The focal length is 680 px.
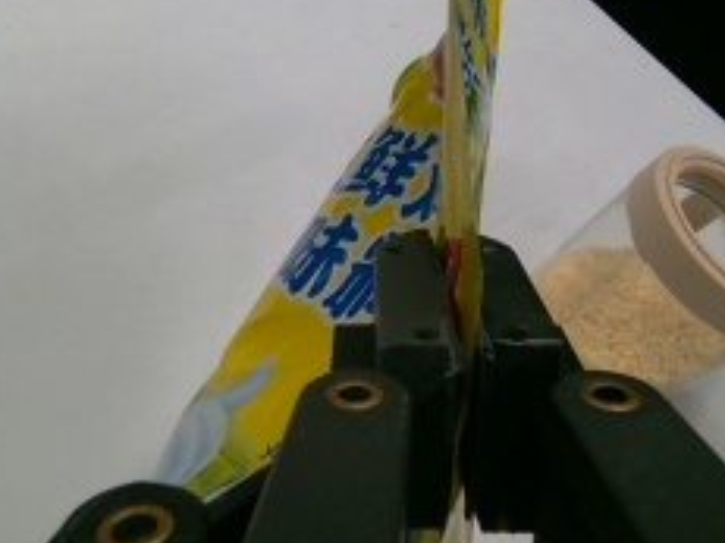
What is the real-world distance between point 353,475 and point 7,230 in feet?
0.680

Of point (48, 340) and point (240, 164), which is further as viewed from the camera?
point (240, 164)

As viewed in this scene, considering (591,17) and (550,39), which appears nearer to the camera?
(550,39)

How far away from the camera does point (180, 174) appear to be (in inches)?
10.75

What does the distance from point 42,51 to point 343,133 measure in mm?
133

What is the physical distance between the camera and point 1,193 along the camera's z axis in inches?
9.29

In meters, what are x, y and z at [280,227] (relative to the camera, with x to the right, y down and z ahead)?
(-0.033, -0.018, 0.279)

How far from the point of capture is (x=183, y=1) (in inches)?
13.05

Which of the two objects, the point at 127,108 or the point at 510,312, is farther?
the point at 127,108

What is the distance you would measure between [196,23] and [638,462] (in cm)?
31.4

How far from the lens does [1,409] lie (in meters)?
0.198

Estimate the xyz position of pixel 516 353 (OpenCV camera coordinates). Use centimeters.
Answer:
(1.8, 1.0, 7.9)

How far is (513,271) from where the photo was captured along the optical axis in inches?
3.86

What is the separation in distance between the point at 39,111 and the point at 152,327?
0.100 m

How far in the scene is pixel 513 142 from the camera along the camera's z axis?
0.381m

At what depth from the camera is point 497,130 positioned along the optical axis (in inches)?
15.01

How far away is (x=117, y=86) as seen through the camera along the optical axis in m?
0.284

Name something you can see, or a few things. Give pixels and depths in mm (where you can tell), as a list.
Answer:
- thin pouch (365, 233)
- jar (660, 293): 239 mm
